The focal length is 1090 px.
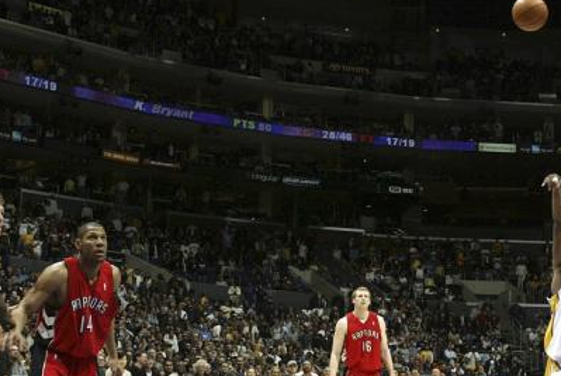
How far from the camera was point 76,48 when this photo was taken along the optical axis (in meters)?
35.7

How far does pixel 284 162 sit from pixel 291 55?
4094 millimetres

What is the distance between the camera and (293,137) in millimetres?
39636

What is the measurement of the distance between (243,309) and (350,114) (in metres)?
12.8

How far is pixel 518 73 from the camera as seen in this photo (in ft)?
137

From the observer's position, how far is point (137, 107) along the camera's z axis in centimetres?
3597

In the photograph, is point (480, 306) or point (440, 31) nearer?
point (480, 306)

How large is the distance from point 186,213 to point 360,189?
6.32 meters

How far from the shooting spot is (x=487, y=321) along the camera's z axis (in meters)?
35.4

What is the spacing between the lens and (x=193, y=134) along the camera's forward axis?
40381 millimetres

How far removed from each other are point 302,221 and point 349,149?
3.44 m

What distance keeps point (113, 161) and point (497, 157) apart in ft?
50.1

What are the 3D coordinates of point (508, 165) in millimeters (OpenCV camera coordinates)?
(9136, -912, 43148)

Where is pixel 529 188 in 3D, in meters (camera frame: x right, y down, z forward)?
(9.96, -0.01, 42.96)

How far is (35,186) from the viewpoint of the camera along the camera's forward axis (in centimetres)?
3547

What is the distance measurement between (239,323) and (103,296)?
21353 millimetres

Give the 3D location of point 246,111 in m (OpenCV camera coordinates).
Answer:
(-1.18, -2.75, 40.05)

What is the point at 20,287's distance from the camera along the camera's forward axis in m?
23.2

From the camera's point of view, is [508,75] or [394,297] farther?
[508,75]

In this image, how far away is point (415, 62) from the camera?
42414 millimetres
